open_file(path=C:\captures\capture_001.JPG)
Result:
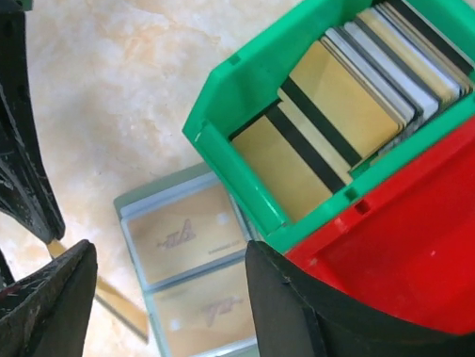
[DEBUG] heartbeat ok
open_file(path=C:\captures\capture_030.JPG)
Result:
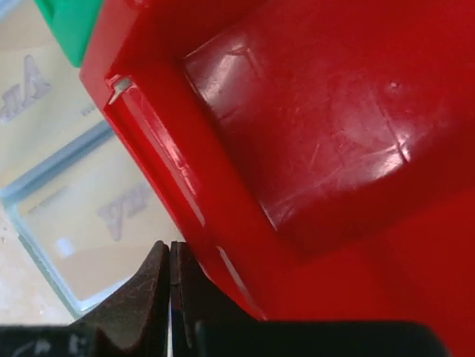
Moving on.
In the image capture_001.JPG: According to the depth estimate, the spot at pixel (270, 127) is 13.2 inches from the camera.
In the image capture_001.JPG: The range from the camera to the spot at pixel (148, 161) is 13.6 inches.
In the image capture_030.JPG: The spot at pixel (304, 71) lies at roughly 5.9 inches from the camera.
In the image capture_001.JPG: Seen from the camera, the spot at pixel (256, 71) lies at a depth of 11.4 inches.
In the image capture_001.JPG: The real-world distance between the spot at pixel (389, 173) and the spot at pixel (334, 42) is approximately 4.3 inches.
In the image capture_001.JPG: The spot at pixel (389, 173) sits 9.7 inches from the camera.
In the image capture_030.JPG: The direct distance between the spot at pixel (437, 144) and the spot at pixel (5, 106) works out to 6.8 inches.
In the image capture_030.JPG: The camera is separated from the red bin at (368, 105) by 6.1 inches.
